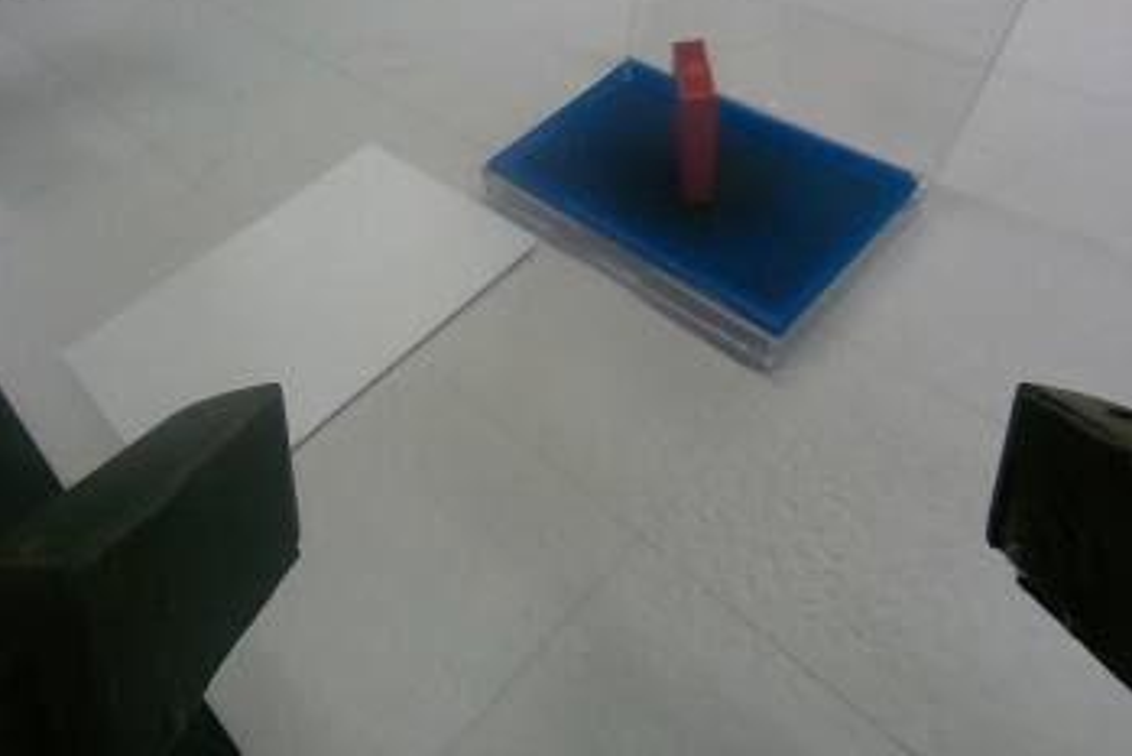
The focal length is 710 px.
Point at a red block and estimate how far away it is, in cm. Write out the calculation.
Position in the image: (695, 115)
Edge pixels: (695, 40), (695, 202)
Span in the image = 202 - 40 = 162 px
True span ~ 5.1 cm
Distance from the camera = focal length * true span / span in the image = 710 * 5.1 / 162 = 22.4 cm
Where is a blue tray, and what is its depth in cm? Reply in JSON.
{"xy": [757, 248], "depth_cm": 23.0}
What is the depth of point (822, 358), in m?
0.221
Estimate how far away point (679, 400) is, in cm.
21.8
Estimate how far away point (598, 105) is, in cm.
28.5
